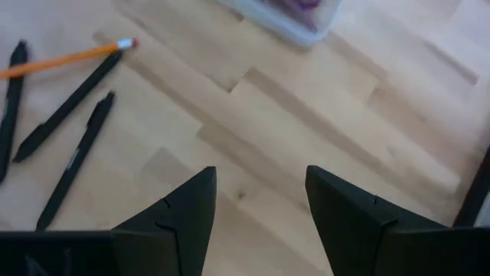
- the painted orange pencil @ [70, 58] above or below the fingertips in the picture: above
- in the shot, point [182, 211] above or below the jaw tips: below
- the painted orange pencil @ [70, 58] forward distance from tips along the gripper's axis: 168 mm
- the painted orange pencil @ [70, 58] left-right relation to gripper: left
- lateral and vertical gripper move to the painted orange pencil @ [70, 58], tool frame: 189 mm to the left, 44 mm up
